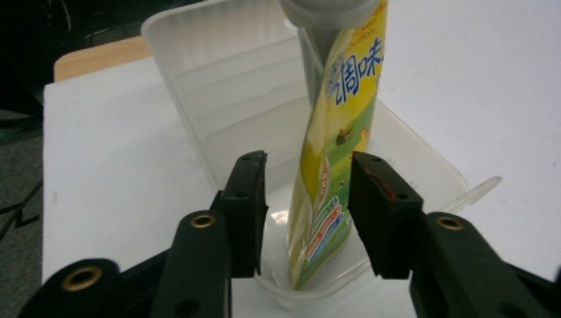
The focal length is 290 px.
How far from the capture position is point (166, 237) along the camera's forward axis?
215 mm

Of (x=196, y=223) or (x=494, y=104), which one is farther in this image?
(x=494, y=104)

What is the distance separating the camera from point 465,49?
0.351 m

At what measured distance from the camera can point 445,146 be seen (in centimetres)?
26.2

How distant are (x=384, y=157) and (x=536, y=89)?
0.662ft

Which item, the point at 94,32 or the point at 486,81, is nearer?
the point at 486,81

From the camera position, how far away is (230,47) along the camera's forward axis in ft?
0.885

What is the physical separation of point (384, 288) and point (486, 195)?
12.1 cm

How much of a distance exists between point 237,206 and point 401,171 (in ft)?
0.674

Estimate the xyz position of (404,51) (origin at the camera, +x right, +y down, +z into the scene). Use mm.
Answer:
(152, -133, 351)

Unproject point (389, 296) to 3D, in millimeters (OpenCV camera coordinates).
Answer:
(72, 90, 188)

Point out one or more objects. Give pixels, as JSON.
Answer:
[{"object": "yellow pouch", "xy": [327, 172]}, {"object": "clear tub", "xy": [218, 80]}]

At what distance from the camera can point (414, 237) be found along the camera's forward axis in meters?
0.075

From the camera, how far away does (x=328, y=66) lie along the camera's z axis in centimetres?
11.5

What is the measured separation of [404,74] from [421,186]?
148 millimetres

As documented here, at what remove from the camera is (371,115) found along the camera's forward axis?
15.5 centimetres

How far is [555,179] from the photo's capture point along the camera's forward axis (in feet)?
0.784

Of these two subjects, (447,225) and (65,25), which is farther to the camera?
(65,25)
